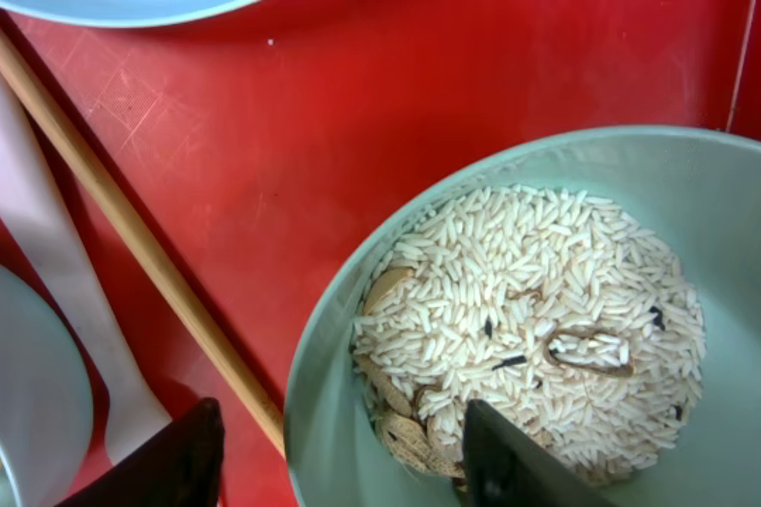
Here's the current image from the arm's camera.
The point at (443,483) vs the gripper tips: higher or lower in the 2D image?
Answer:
Lower
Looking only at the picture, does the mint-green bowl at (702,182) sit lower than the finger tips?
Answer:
No
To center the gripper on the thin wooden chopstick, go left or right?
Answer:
left
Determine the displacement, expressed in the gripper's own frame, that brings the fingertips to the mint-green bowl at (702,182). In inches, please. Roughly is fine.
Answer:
right: 3, up: 2 and forward: 1
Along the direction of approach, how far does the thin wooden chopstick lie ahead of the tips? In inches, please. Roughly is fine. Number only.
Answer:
2
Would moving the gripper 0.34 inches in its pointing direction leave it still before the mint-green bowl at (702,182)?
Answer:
Yes
